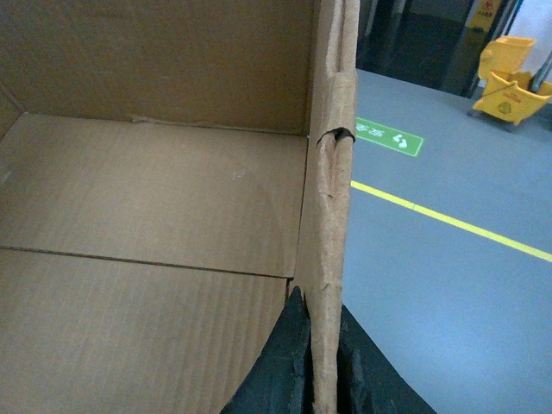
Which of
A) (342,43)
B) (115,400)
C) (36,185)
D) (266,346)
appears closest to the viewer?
(266,346)

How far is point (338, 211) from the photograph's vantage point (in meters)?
0.08

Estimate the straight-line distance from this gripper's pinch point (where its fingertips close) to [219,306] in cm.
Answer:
16.1

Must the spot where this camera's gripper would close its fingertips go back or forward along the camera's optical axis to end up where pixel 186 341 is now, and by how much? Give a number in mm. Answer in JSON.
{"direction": "forward", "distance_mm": 133}

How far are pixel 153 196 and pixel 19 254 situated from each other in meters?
0.11

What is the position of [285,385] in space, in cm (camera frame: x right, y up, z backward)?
(0.1, -3.2, -6.3)

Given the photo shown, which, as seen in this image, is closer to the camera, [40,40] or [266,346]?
[266,346]

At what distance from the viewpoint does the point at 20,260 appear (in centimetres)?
26.6

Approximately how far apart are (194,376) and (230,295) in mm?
57

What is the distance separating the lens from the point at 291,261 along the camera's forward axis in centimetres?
26.2

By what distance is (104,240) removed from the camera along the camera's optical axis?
0.898ft

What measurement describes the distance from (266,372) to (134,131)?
12.59 inches

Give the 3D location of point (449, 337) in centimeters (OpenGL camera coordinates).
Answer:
(51.8, -38.3, -106.2)

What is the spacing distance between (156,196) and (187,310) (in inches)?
4.15

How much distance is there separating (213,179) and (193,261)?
0.08 metres

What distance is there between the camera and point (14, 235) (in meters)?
0.28

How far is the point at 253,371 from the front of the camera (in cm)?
6.7

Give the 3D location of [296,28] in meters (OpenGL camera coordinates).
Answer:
(0.009, 0.125, -0.230)

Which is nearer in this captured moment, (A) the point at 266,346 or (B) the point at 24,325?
(A) the point at 266,346

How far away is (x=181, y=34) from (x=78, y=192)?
16.0cm

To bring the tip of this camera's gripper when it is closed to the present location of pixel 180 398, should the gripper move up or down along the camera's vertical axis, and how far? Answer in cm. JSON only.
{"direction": "down", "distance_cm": 9.4}

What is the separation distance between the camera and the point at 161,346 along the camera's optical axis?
23.3cm

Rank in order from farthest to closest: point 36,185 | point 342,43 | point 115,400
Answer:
1. point 36,185
2. point 115,400
3. point 342,43

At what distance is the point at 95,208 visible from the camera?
288 millimetres

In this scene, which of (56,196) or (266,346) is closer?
(266,346)

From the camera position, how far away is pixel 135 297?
250 millimetres

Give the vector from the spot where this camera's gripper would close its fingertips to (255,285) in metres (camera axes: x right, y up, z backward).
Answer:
(-0.028, -0.029, -0.153)
